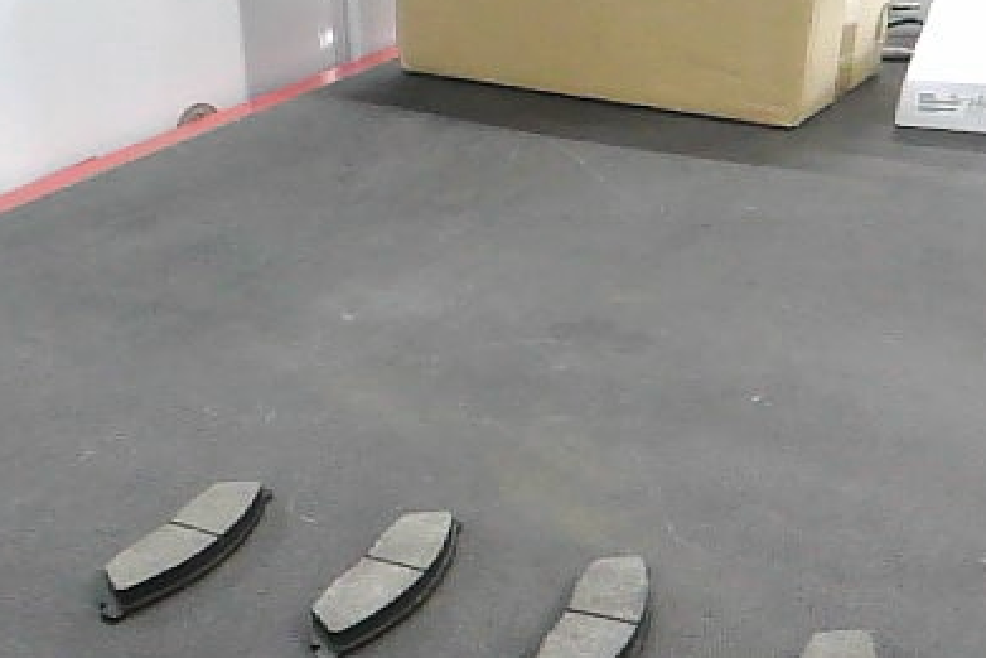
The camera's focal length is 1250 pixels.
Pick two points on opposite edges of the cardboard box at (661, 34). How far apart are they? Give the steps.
Real span ≈ 50.3 cm
Edge pixels: (399, 34), (883, 34)
Apparent span = 883 - 399 = 484 px
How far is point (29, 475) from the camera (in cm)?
66.6
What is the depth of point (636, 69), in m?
1.222
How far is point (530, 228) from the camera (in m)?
0.968
